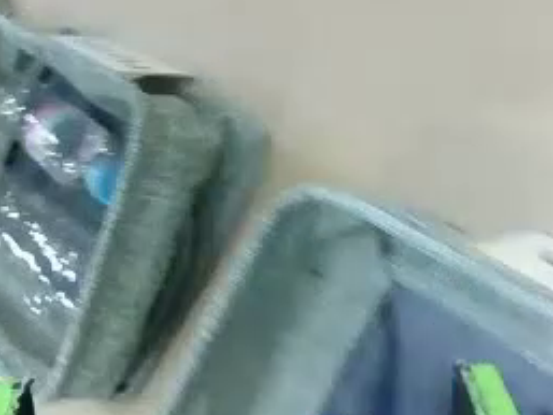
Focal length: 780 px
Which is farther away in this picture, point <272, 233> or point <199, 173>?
point <199, 173>
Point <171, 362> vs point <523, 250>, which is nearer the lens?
point <523, 250>
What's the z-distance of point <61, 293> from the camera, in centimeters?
~54.6 cm
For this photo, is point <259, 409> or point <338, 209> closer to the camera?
point <338, 209>
